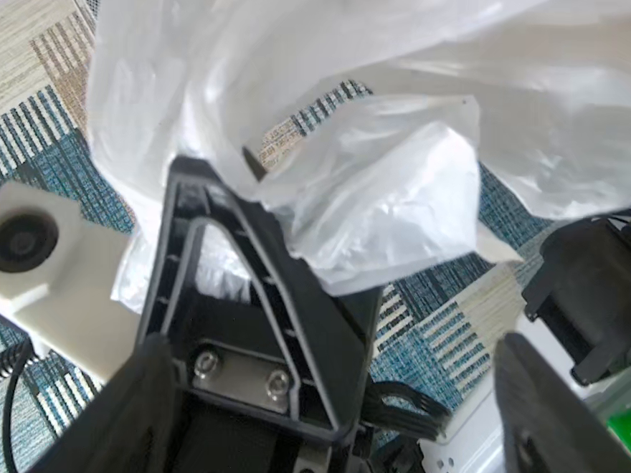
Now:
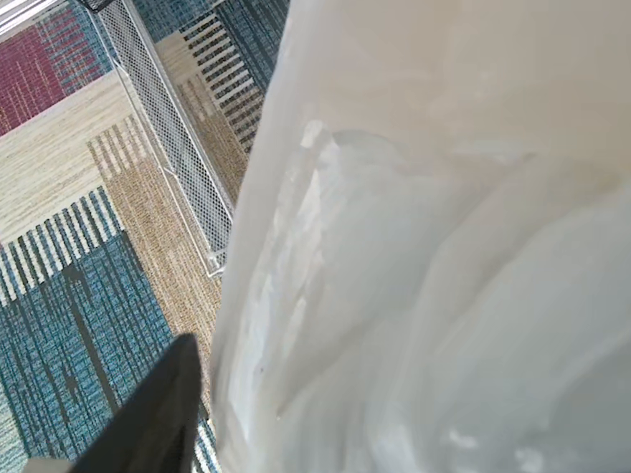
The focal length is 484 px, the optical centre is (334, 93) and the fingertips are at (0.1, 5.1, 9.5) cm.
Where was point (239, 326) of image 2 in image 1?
[113, 77]
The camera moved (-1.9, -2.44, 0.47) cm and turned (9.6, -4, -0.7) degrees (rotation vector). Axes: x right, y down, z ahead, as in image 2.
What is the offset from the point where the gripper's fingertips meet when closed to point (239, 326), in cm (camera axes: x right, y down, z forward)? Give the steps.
Same point in image 1: (113, 77)
Lens distortion: small, but non-square pixels can throw off triangulation
Estimated depth: about 9.2 cm
Right of the camera: about -1.8 cm
Down from the camera: about 4.1 cm
Offset = (right, down, depth) - fingertips = (-1.8, 4.1, 9.2) - (0.1, 5.1, 9.5) = (-1.9, -1.0, -0.3) cm
Would the fingertips close on that exact spot? yes
